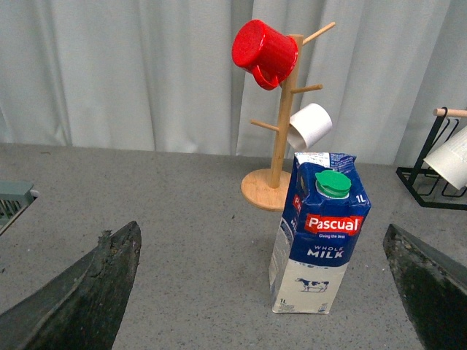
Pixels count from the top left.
[request] i need the depth for the green cap
[reply] 27.2 centimetres, roughly.
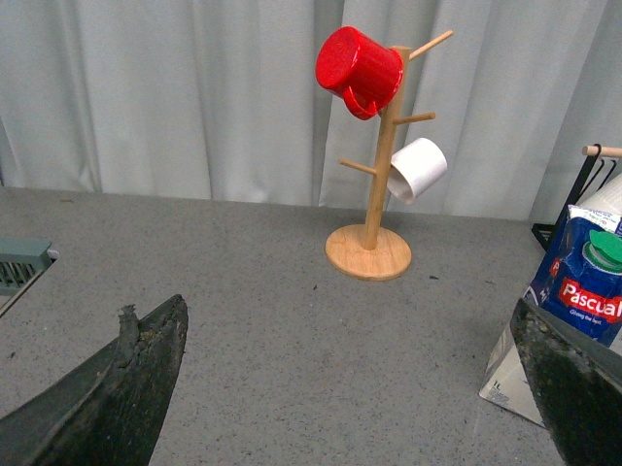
[request] i need the depth for the white cup
[reply] 51.0 centimetres, roughly.
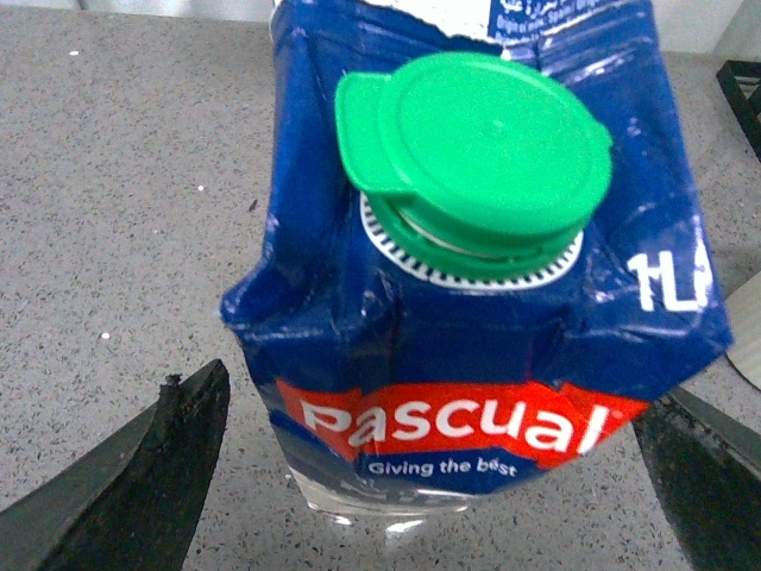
[request] i need the depth for the green cap
[reply] 5.5 centimetres, roughly.
